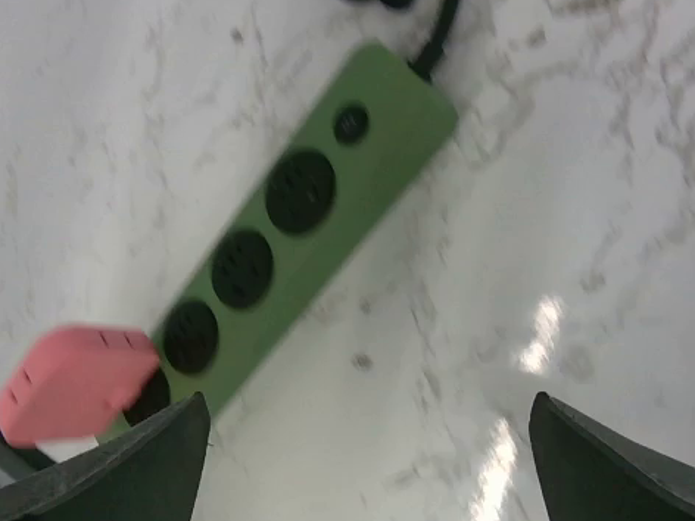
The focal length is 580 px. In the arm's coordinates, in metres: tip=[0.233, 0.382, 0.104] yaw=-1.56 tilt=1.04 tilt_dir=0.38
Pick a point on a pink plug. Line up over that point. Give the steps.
Pink plug: at (80, 374)
Where the gripper would land: (493, 398)
Gap right in the picture ~ -0.157 m
Gap up in the picture ~ 0.011 m
Picture right, in the arm's axes = (cos(yaw), sin(yaw)) = (cos(-1.56), sin(-1.56)) = (0.011, -1.000)
Picture up, in the arm's axes = (-sin(yaw), cos(yaw)) = (1.000, 0.011)
Move = gap right * picture right + gap up * picture up = -0.157 * (0.011, -1.000) + 0.011 * (1.000, 0.011) = (0.009, 0.157) m
New position = tip + move = (0.233, 0.382) + (0.009, 0.157) = (0.242, 0.539) m
Length of the move = sqrt(0.009**2 + 0.157**2) = 0.157 m
Lined up before moving (within 0.02 m)? 0.157 >= 0.02, so no
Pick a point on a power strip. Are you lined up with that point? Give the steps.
Power strip: at (379, 124)
Where the gripper would land: (493, 398)
Gap right in the picture ~ -0.032 m
Gap up in the picture ~ 0.107 m
Picture right, in the arm's axes = (cos(yaw), sin(yaw)) = (cos(-1.56), sin(-1.56)) = (0.011, -1.000)
Picture up, in the arm's axes = (-sin(yaw), cos(yaw)) = (1.000, 0.011)
Move = gap right * picture right + gap up * picture up = -0.032 * (0.011, -1.000) + 0.107 * (1.000, 0.011) = (0.107, 0.033) m
New position = tip + move = (0.233, 0.382) + (0.107, 0.033) = (0.340, 0.415) m
Length of the move = sqrt(0.107**2 + 0.033**2) = 0.112 m
Lined up (within 0.02 m)? 0.112 >= 0.02, so no
